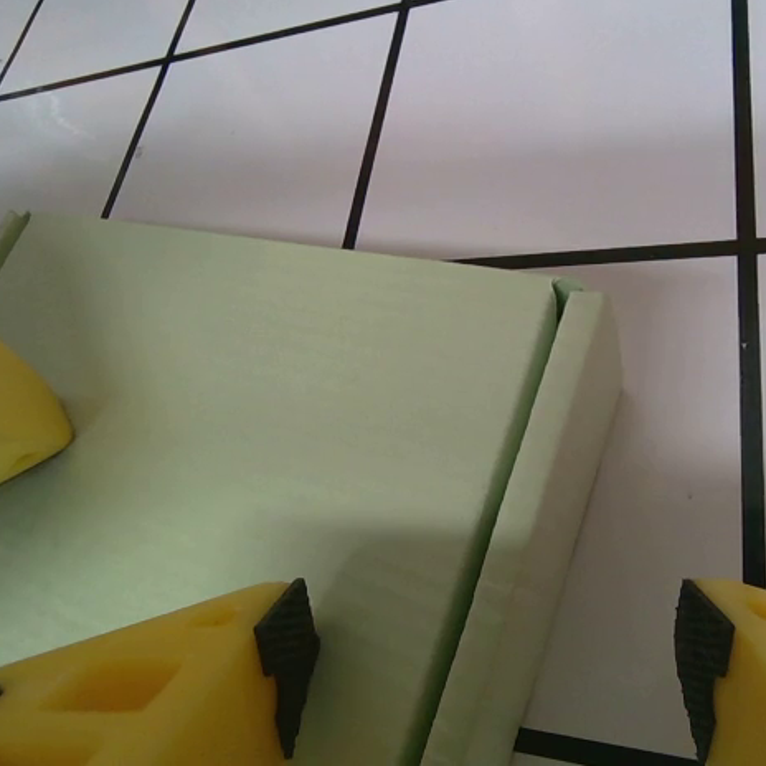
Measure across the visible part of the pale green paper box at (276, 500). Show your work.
Physical size ≈ 10.6 cm
Edges: (33, 470), (576, 539)
Size in the image = √((576 − 33)² + (539 − 470)²) = 547 px
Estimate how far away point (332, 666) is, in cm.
9.4
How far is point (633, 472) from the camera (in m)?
0.13
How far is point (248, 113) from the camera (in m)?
0.21
